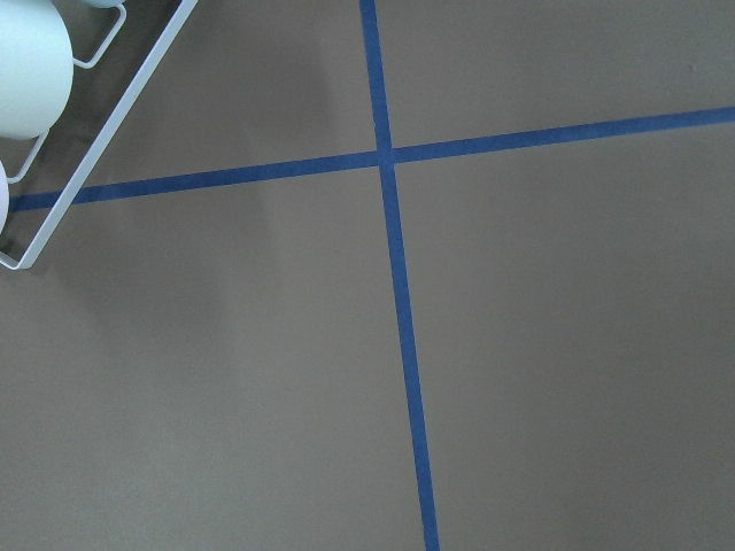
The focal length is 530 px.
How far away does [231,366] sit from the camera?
36.0 centimetres

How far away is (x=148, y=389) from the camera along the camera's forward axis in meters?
0.360

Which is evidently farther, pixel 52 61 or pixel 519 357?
pixel 519 357

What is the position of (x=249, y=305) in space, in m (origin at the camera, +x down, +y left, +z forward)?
(0.018, 0.079, 0.356)

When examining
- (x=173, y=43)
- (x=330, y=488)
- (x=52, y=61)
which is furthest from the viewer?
(x=330, y=488)

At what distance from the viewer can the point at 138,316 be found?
0.356 meters

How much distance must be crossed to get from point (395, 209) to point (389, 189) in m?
0.013

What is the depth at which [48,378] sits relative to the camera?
35.9 cm

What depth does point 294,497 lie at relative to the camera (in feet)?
1.203

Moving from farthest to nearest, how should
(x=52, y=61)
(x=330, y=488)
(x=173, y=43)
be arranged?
1. (x=330, y=488)
2. (x=173, y=43)
3. (x=52, y=61)

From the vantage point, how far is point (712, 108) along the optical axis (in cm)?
34.9

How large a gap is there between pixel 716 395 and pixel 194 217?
372mm

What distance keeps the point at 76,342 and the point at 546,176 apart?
13.04 inches

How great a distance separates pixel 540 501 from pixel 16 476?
36.0 centimetres

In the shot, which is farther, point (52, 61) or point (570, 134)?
point (570, 134)

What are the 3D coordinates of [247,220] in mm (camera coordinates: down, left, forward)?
(-38, 79, 352)

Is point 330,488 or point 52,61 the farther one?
point 330,488

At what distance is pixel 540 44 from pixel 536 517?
31.7 cm

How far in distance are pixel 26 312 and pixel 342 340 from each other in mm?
211

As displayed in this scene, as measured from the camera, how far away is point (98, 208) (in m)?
0.350

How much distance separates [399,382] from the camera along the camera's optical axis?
361 mm

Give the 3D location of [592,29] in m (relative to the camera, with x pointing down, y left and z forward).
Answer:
(-0.161, -0.144, 0.344)

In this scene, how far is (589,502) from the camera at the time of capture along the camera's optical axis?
369 millimetres
